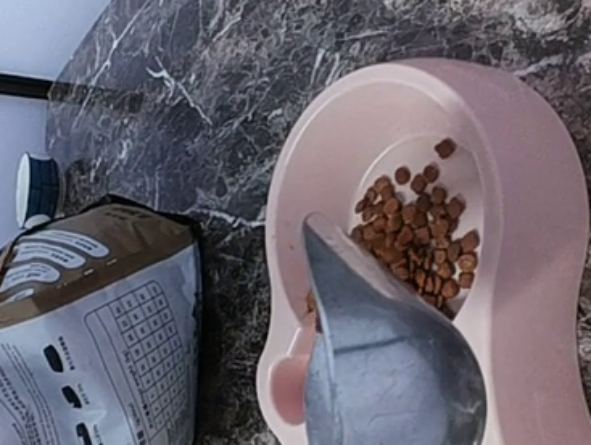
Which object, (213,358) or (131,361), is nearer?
(131,361)

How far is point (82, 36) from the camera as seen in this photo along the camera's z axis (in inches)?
32.82

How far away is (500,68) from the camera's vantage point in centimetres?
23.7

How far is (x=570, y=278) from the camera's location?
198mm

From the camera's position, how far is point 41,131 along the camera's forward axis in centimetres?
95.6

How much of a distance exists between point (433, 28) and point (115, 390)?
268 mm

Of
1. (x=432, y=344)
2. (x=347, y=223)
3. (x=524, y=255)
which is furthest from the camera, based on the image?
(x=347, y=223)

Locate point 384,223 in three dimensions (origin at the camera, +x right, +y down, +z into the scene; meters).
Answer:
(0.044, 0.000, 0.274)

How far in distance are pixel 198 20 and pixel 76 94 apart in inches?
15.17

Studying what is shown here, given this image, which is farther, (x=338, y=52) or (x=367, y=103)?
(x=338, y=52)

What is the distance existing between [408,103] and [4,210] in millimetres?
860

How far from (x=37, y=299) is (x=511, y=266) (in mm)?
241

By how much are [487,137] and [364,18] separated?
153 mm

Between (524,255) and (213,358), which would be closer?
(524,255)

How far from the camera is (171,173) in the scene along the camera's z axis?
0.49 metres

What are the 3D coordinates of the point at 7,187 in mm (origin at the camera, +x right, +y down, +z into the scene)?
(-516, -64, 897)

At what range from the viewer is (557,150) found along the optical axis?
200 millimetres

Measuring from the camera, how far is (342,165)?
280mm

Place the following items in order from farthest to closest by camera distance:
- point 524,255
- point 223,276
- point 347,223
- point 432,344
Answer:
point 223,276
point 347,223
point 524,255
point 432,344

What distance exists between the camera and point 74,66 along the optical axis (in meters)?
0.79

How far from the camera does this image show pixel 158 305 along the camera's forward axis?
0.36 m

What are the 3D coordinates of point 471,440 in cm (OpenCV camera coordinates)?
(3.4, 4.2, 9.7)

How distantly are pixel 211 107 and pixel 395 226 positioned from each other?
0.23 meters
